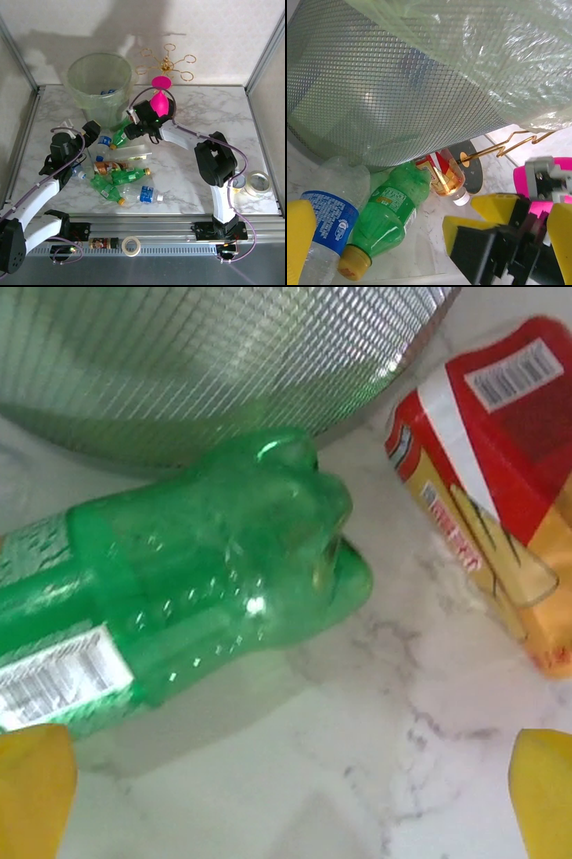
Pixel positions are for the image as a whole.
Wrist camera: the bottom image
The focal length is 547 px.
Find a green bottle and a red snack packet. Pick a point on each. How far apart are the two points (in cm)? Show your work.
Green bottle: pixel (152, 610), depth ≈ 13.3 cm
Red snack packet: pixel (553, 499), depth ≈ 13.7 cm
Difference in the image plane ≈ 10.4 cm
Depth difference = 13.7 − 13.3 = 0.4 cm
Straight-line distance = √(difference in the image plane² + depth difference²) = √(10.4² + 0.4²) = 10.4 cm
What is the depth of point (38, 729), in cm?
8.6
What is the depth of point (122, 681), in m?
0.133
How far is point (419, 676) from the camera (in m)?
0.181
